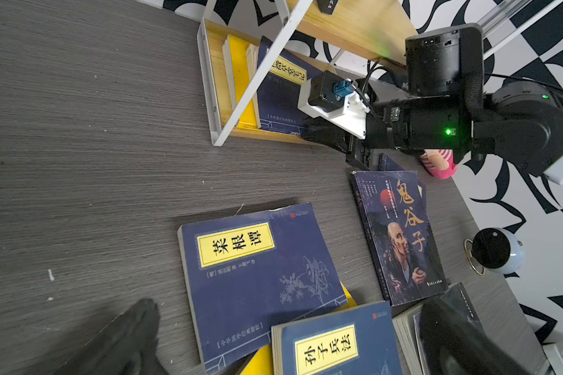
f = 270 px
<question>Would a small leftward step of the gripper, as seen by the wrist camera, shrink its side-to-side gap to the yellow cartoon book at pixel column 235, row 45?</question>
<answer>yes</answer>
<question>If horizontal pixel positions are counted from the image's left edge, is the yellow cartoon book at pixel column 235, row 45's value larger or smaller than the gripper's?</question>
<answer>smaller</answer>
